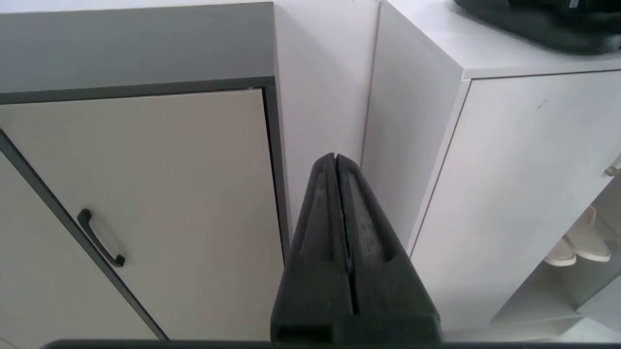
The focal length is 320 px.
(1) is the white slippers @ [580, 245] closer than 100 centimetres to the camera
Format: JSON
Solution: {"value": true}
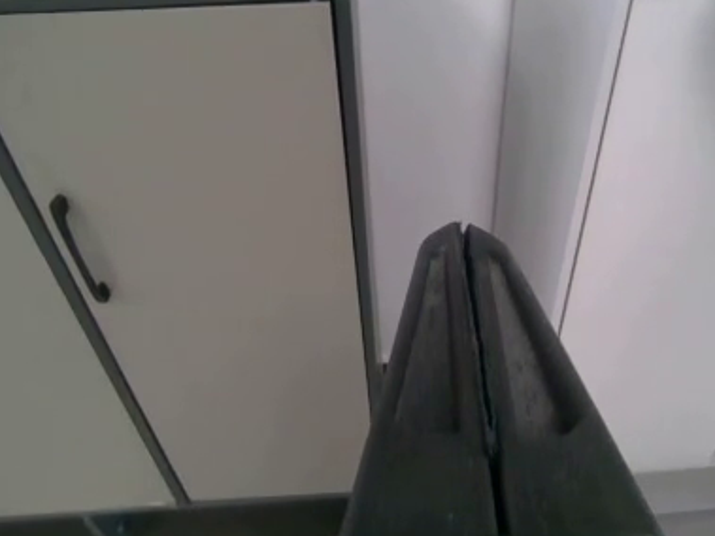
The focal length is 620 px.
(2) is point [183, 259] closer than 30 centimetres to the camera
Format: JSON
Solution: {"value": false}
